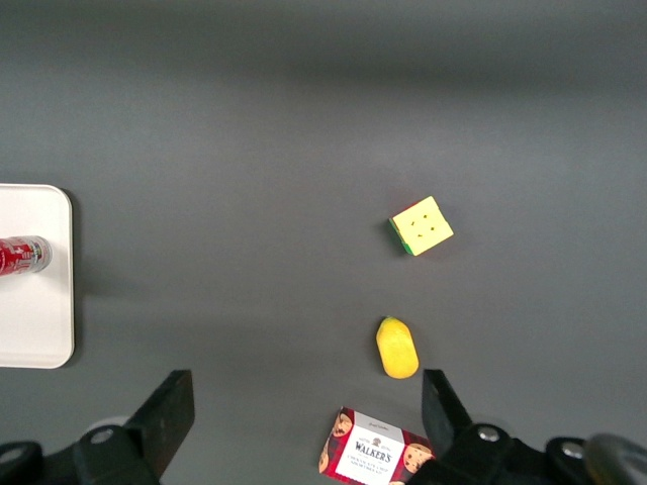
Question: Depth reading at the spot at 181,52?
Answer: around 0.540 m

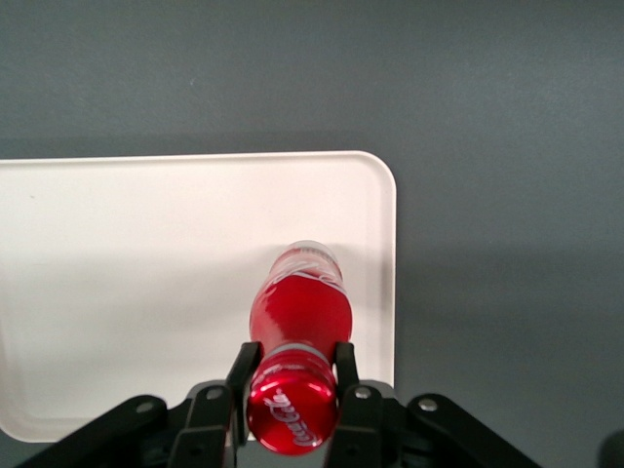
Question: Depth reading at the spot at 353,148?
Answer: around 0.322 m

